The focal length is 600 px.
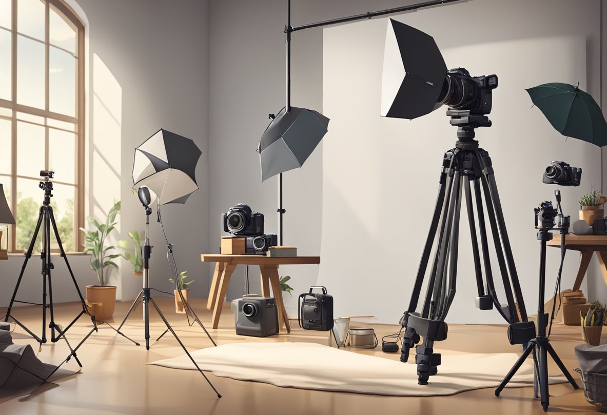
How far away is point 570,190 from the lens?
17.5ft

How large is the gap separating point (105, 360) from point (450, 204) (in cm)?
217

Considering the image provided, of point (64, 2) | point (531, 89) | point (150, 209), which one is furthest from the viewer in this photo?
point (64, 2)

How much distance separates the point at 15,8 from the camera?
6.22m

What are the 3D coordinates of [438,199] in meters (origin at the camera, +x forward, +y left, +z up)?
(2.82, -0.64, 0.04)

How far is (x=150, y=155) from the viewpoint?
376 cm

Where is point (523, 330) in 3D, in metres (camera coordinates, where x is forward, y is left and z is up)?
(2.66, -0.98, -0.54)

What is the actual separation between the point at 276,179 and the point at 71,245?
241 centimetres

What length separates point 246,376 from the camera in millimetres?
3094

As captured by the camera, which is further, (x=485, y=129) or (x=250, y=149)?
(x=250, y=149)

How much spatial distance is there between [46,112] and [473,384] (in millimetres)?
5465

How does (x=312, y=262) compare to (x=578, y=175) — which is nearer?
(x=578, y=175)

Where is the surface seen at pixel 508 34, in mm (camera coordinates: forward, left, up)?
(5458, -1868, 1574)

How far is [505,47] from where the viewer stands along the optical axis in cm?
546

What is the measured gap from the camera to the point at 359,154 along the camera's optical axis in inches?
235

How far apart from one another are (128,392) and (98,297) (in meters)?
2.57

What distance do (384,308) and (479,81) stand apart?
3.33 m

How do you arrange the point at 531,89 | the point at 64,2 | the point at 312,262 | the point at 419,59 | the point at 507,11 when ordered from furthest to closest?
the point at 64,2, the point at 507,11, the point at 312,262, the point at 531,89, the point at 419,59

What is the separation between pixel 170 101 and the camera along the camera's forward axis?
7.40m

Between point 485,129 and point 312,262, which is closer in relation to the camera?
point 312,262

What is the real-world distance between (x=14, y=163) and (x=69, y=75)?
1.27 m

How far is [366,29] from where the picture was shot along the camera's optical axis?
6024mm

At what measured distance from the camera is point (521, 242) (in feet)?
17.5
